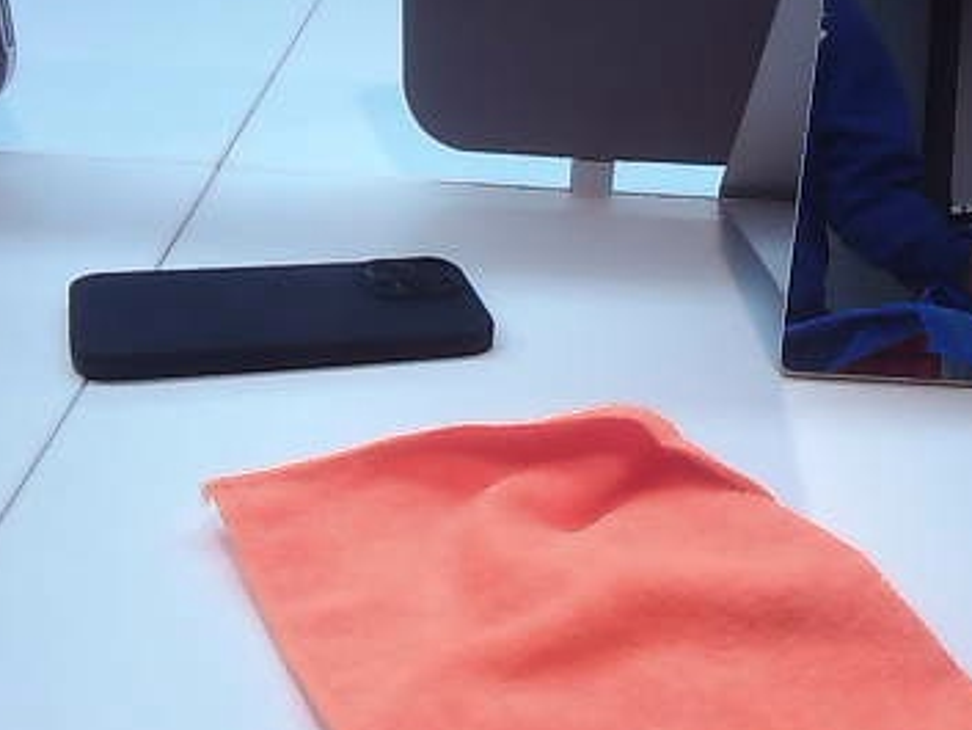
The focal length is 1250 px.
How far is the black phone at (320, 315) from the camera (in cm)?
48.6
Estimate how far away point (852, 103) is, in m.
0.475
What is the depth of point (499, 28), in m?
0.626
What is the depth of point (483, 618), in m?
0.341
